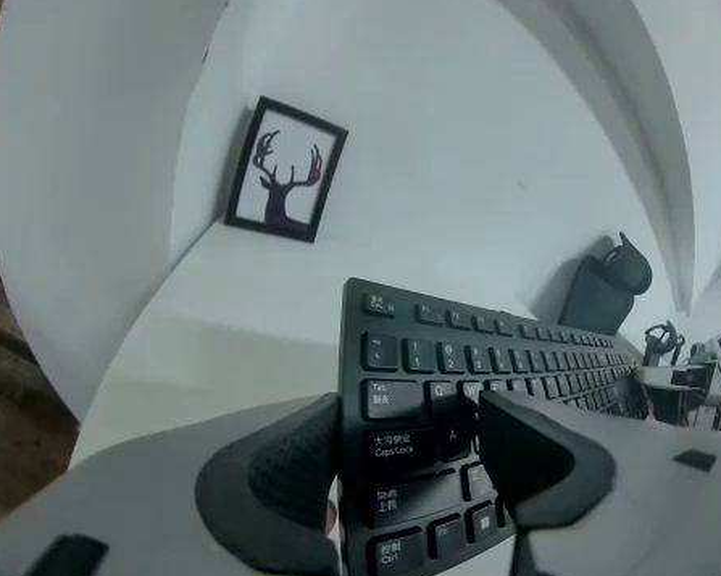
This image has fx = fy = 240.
the keyboard at pixel (489,347) depth value = 11.9 centimeters.
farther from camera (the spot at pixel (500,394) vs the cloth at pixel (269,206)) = Not in frame.
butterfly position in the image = Can't see any butterfly.
